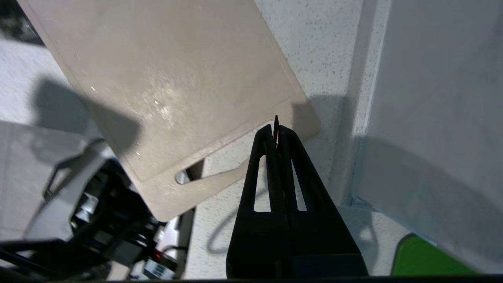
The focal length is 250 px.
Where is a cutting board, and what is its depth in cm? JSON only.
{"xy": [177, 64], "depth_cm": 31.1}
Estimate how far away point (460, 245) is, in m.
0.171
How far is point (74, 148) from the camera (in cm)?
121.2
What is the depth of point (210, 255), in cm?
34.0
